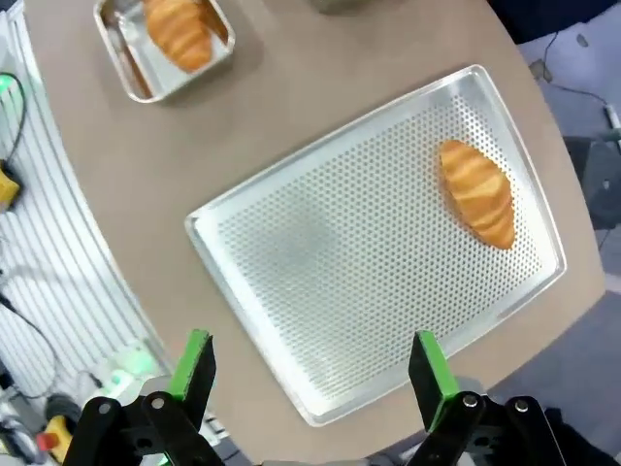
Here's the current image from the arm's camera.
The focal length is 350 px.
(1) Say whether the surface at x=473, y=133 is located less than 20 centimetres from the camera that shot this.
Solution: No.
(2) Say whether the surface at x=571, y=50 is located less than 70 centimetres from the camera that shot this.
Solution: No.
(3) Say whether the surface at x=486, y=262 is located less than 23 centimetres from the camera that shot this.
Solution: No.
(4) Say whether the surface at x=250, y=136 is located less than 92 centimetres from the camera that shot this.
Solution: Yes.
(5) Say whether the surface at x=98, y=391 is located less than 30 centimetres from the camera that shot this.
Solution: No.
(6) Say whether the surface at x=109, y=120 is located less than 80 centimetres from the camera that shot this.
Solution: Yes.
